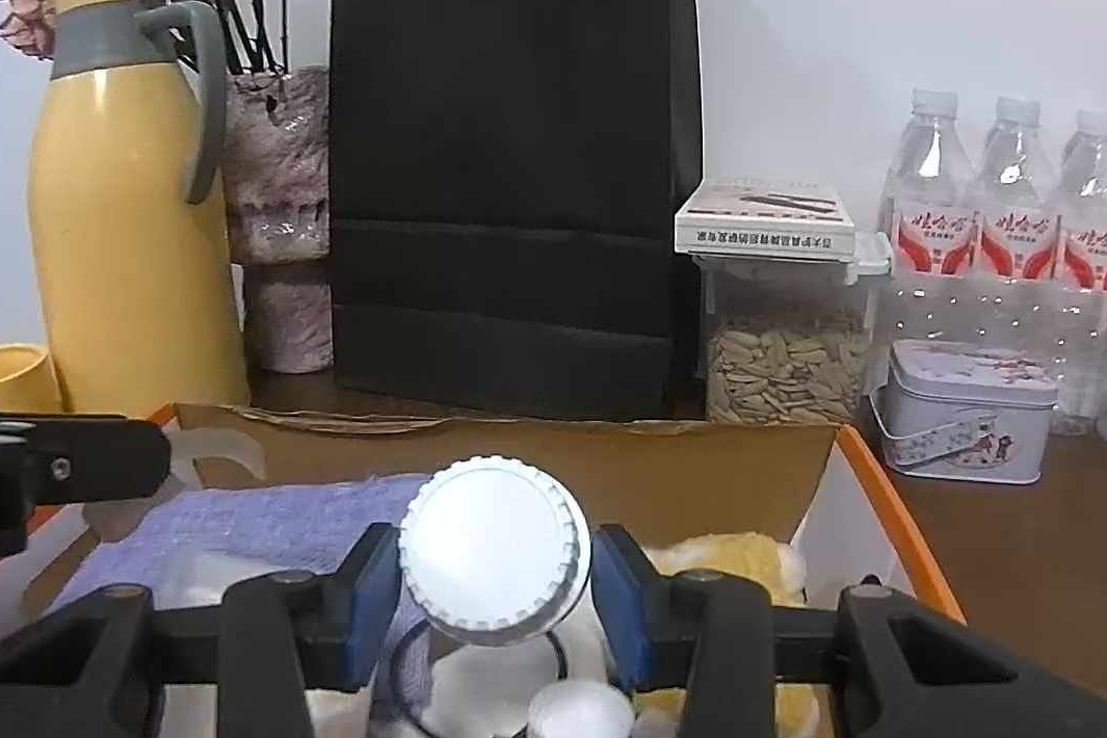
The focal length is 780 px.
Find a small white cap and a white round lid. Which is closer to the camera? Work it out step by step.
Small white cap: at (574, 715), depth ~ 19.8 cm
White round lid: at (493, 537), depth ~ 14.1 cm
Comparison: 14.1 < 19.8
Answer: white round lid
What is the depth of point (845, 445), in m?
0.306
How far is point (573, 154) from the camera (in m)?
0.462
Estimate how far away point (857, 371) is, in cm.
42.6
